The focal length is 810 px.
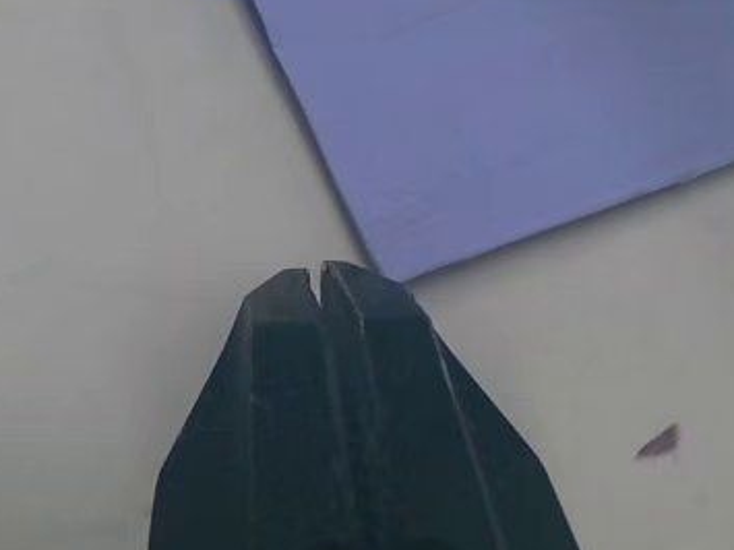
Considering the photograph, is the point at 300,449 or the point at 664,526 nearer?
the point at 300,449

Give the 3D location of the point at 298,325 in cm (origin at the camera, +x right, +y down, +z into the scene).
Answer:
(-0.7, 0.5, 7.6)

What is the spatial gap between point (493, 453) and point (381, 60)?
69 mm

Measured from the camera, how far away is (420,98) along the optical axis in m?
0.12

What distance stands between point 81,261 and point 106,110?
24 mm

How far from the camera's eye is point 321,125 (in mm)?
115

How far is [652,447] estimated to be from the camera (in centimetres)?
10.9

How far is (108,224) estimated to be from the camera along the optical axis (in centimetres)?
10.5

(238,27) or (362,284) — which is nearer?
(362,284)

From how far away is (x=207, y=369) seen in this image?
0.10 m

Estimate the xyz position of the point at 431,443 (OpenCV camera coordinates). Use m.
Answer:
(0.005, 0.013, 0.068)

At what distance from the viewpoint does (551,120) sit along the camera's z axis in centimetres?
12.0

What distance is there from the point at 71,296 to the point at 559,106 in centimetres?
7.4

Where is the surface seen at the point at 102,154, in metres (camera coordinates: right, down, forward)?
(-0.037, -0.017, 0.109)

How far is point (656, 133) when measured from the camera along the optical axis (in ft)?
0.41

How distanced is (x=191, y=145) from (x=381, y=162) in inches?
1.06

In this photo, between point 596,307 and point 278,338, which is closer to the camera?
point 278,338

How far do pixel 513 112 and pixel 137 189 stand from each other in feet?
0.18

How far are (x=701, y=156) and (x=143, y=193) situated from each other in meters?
0.08

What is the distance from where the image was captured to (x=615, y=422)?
0.357 ft

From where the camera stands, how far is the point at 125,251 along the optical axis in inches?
4.12
